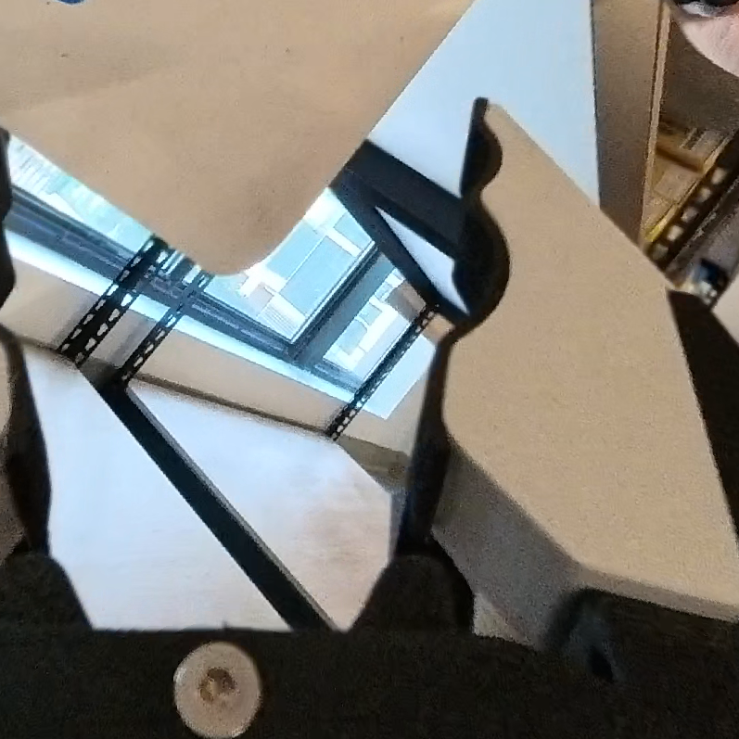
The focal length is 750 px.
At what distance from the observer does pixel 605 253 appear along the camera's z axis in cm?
9.9

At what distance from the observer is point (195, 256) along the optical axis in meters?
0.18

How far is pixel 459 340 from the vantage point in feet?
0.28

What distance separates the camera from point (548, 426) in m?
0.08

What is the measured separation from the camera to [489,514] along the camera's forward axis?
7.5 centimetres

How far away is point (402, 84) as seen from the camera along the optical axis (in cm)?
20.2
